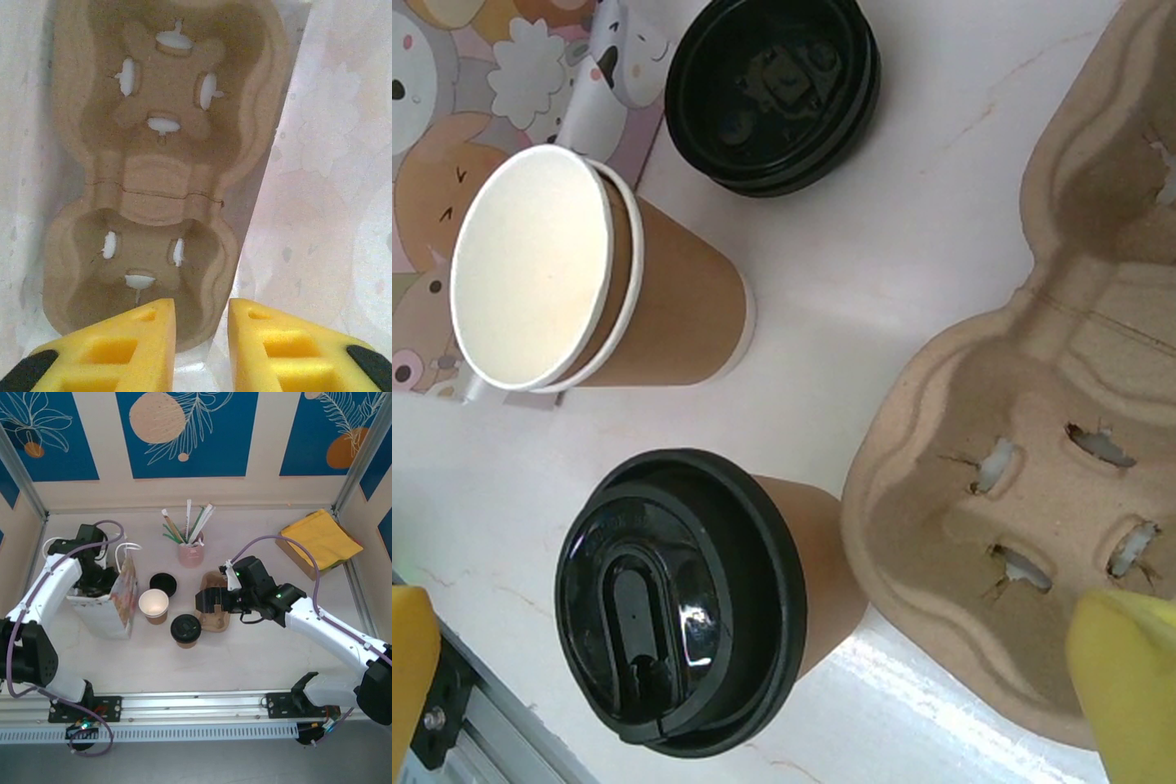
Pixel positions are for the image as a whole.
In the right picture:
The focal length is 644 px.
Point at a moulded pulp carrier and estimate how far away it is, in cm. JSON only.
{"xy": [1072, 411], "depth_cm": 19.7}
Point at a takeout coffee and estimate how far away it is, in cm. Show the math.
Position in the image: (690, 596)
Opposite edges: (592, 495), (795, 679)
Span in the image = sqrt((795 - 592)**2 + (679 - 495)**2) = 274 px
True span ~ 7.8 cm
Distance from the camera = focal length * true span / span in the image = 644 * 7.8 / 274 = 18.3 cm
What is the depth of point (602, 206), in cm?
20.4
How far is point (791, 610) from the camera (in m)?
0.167
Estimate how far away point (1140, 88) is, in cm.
17.2
